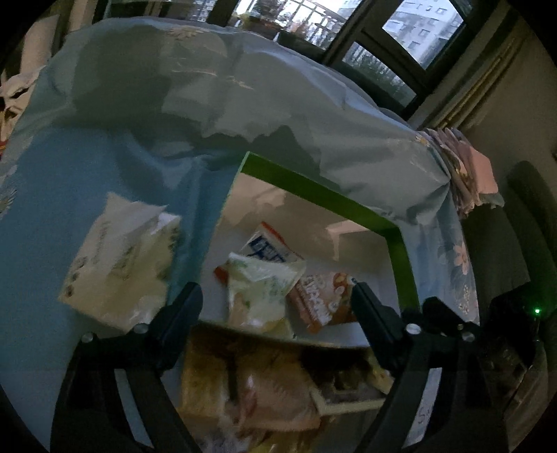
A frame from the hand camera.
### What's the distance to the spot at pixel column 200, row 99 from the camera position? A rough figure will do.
29 centimetres.

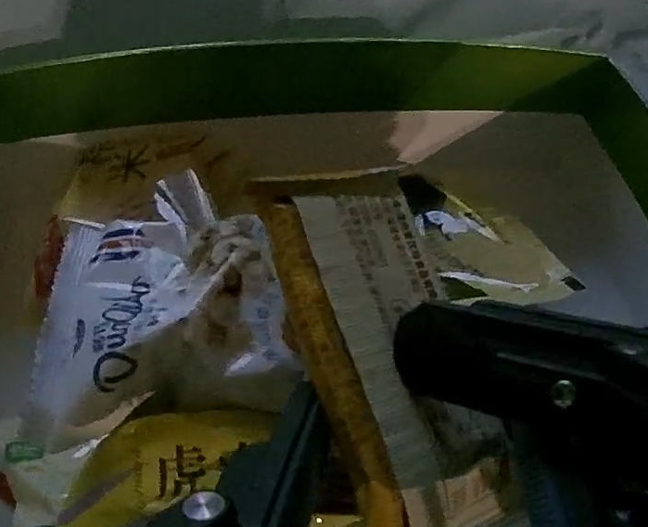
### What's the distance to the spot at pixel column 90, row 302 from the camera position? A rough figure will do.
14 centimetres.

